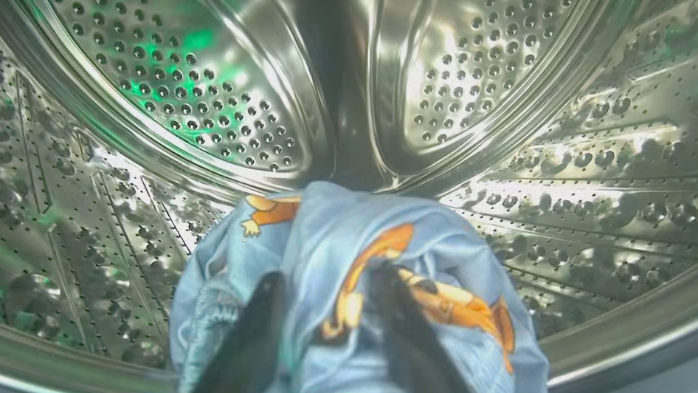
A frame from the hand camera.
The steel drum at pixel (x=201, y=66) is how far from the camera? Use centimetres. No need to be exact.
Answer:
34 centimeters
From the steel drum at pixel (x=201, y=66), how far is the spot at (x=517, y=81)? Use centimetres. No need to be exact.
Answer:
30 centimeters
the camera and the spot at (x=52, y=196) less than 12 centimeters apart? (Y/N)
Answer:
N
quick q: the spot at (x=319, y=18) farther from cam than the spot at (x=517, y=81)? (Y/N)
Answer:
N
